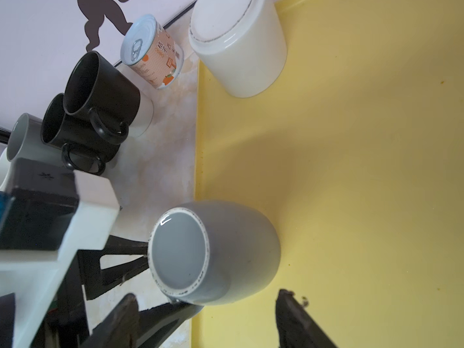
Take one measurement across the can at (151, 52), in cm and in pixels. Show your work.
True size ~ 6.9 cm
Edge pixels: (134, 71), (169, 35)
Size in pixels = sqrt((169 - 134)**2 + (71 - 35)**2) = 50 px
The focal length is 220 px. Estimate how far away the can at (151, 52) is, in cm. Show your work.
Distance = focal length * true size / size in pixels = 220 * 6.9 / 50 = 30.4 cm
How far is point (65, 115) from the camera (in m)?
0.314
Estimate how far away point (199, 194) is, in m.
0.265
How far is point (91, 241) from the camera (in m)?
0.112
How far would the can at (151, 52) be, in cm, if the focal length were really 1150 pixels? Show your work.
Distance = focal length * true size / size in pixels = 1150 * 6.9 / 50 = 158.7 cm
